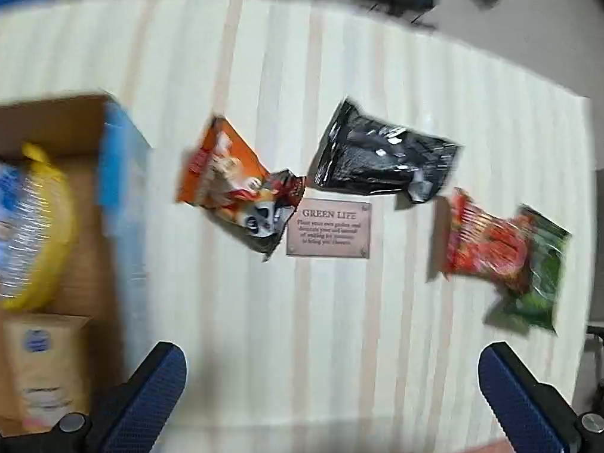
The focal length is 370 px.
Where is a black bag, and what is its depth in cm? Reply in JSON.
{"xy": [381, 158], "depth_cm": 29.0}
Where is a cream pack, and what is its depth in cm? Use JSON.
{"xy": [48, 370], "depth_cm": 17.6}
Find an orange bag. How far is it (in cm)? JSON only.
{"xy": [235, 185], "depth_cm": 24.4}
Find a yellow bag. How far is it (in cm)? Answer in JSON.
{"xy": [41, 233], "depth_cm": 18.2}
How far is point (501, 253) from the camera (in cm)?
32.1
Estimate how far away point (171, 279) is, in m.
0.25
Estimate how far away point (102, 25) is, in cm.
22.9
